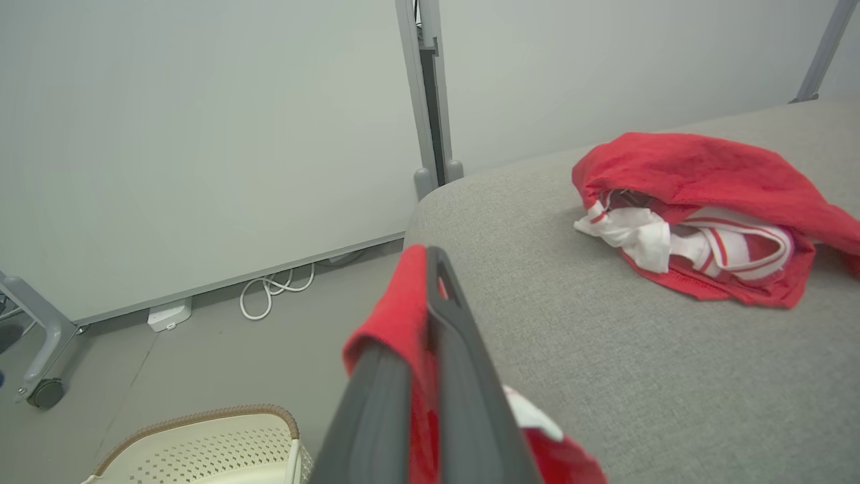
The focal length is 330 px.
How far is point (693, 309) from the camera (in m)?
0.233
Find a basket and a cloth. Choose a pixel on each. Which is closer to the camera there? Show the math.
Basket: at (234, 444), depth ~ 48.8 cm
Cloth: at (717, 185), depth ~ 23.6 cm
Depths: 23.6 < 48.8
Closer to the camera: cloth
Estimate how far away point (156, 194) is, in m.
0.657
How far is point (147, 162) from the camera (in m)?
0.618
